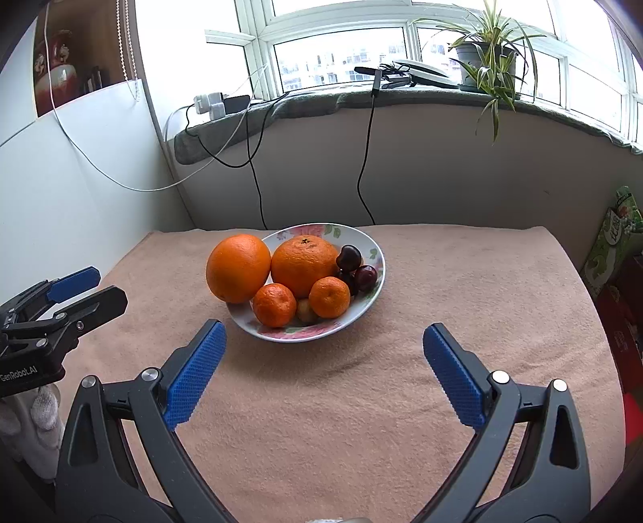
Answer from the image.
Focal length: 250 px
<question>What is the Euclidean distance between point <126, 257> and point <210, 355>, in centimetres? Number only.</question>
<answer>52.3</answer>
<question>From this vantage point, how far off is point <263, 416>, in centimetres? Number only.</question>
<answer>17.1</answer>
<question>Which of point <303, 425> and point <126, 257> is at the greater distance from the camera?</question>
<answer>point <126, 257></answer>
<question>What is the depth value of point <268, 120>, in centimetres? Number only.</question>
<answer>41.6</answer>
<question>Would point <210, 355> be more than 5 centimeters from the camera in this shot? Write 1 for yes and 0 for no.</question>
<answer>1</answer>
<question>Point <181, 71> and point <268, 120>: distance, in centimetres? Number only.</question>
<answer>42.6</answer>
